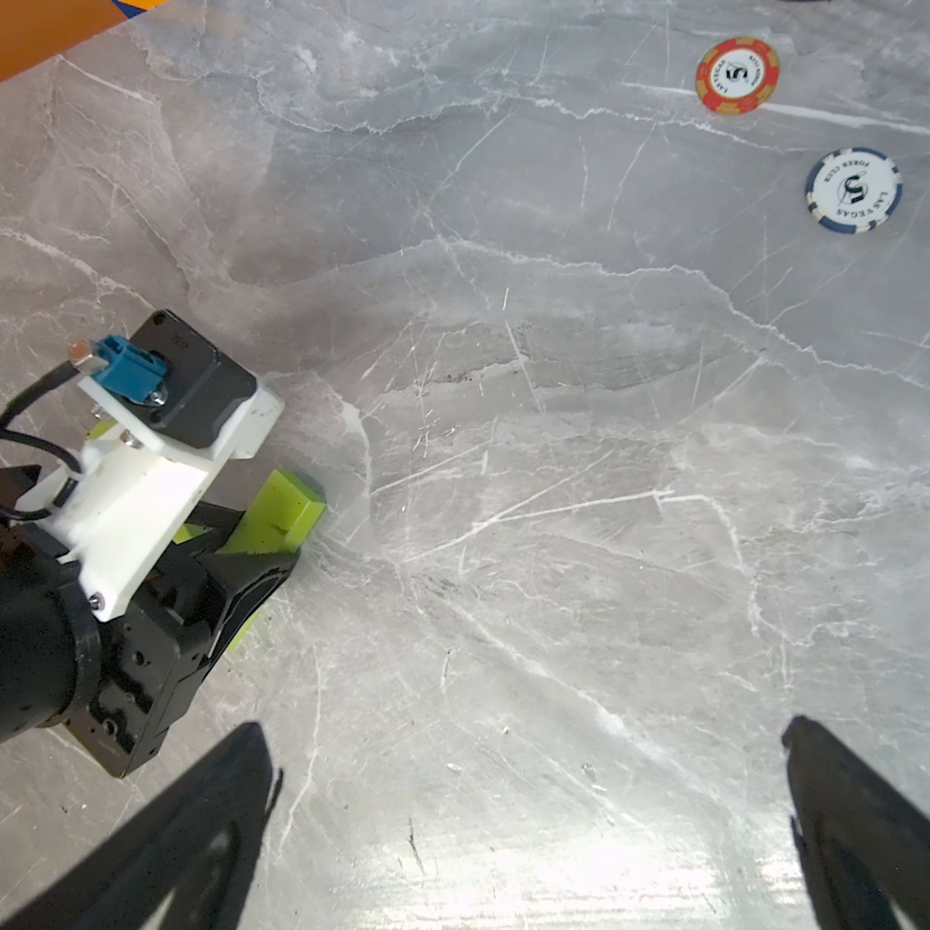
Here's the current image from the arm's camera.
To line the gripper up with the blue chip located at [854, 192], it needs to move 15 centimetres to the right.
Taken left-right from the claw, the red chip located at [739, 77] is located 11 centimetres to the right.
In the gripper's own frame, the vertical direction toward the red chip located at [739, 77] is up.
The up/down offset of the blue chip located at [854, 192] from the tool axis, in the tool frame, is 8 centimetres up.
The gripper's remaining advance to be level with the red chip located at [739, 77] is 26 centimetres.
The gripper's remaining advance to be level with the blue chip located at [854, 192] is 21 centimetres.
